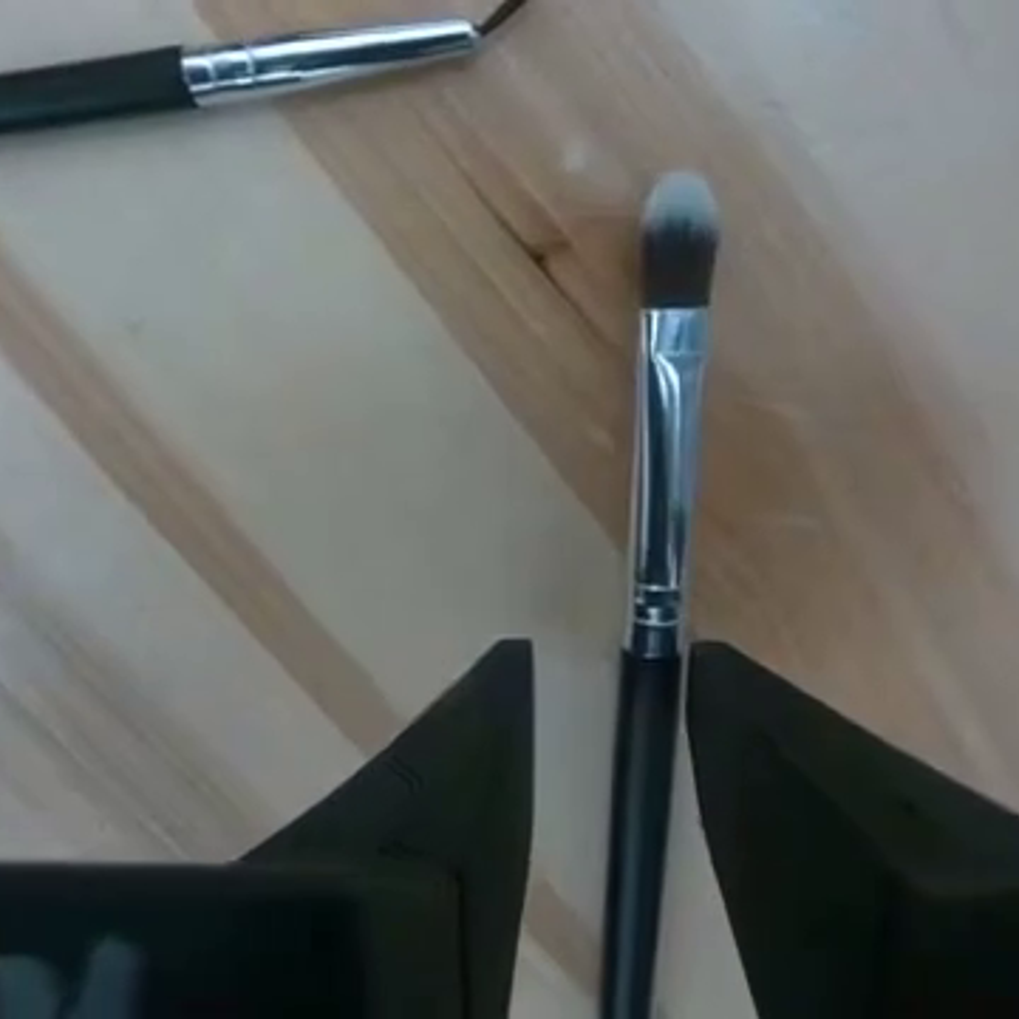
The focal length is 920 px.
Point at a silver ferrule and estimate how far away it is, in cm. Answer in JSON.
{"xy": [675, 326], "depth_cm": 9.7}
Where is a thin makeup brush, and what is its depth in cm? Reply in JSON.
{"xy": [680, 236], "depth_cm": 9.5}
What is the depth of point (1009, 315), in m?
0.098
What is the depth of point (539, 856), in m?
0.121
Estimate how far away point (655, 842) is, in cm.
11.6
